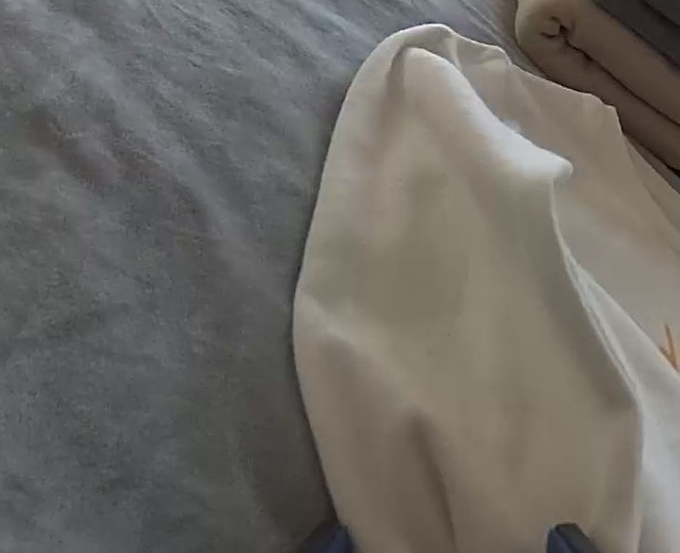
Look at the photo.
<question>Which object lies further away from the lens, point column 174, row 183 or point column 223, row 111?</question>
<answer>Point column 223, row 111 is the more distant one.</answer>
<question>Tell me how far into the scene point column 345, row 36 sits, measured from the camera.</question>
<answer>Looks like 29.6cm.</answer>
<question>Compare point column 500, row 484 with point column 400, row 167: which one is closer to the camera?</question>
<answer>That's point column 500, row 484.</answer>
